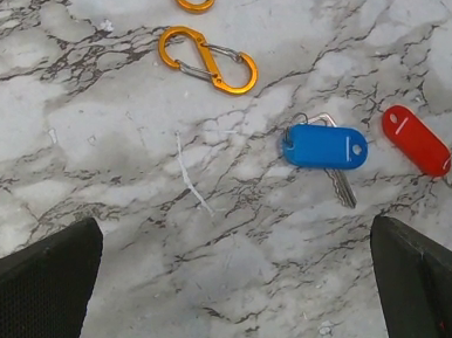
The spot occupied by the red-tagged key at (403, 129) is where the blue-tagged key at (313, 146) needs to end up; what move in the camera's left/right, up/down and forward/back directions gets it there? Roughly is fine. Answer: 0.05 metres right; 0.01 metres up; 0.02 metres forward.
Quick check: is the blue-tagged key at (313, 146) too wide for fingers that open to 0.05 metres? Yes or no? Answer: No.
